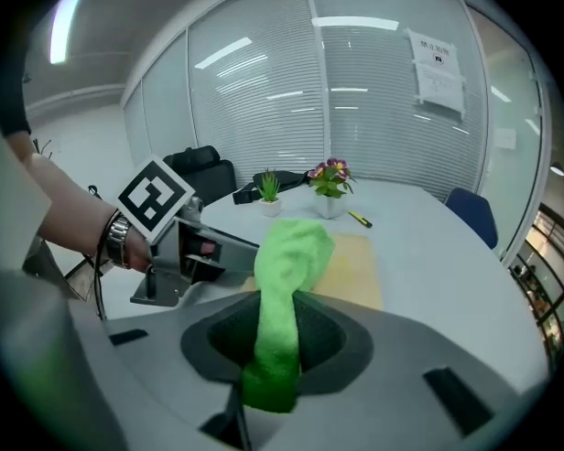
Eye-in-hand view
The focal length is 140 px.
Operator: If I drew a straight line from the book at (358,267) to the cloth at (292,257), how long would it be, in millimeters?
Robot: About 98 millimeters.
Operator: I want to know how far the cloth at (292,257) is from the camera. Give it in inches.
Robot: About 4.5 inches.
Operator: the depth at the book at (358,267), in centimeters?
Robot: About 15.5 centimeters.
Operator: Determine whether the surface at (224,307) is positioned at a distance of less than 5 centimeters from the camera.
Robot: No.
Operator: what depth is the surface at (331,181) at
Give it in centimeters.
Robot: About 30.5 centimeters.
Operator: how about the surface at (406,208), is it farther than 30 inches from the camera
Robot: No.
